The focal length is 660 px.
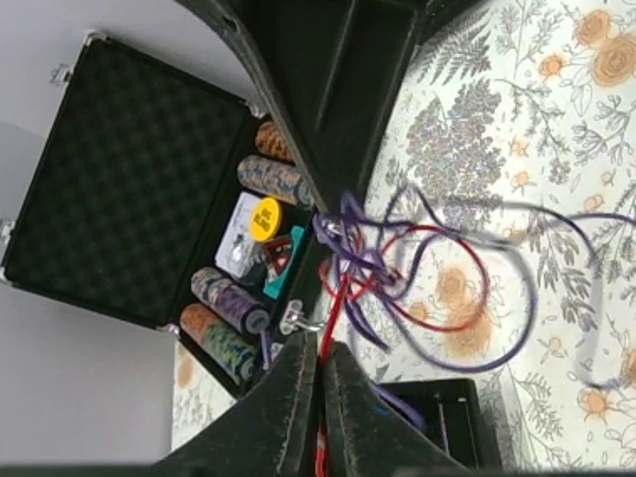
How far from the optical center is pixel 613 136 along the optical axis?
450 millimetres

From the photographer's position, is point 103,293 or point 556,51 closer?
point 556,51

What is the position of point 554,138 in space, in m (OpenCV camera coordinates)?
(0.176, -0.074, 0.489)

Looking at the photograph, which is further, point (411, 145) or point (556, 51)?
point (411, 145)

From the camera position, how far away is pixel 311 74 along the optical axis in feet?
0.77

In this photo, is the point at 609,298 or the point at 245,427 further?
the point at 609,298

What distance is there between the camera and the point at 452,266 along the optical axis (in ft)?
1.74

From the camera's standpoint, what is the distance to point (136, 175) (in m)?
0.77

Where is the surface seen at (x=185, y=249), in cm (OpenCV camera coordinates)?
(-16.2, 1.4, 81.0)

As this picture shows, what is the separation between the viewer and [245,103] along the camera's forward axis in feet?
2.62

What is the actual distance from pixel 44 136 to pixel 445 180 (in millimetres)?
607

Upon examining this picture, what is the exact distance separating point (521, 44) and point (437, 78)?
0.09 metres

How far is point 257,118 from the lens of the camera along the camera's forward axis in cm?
80.1

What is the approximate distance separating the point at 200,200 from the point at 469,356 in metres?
0.43

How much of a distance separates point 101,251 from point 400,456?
742mm

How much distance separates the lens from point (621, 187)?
43.3cm

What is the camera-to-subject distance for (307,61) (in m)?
0.23
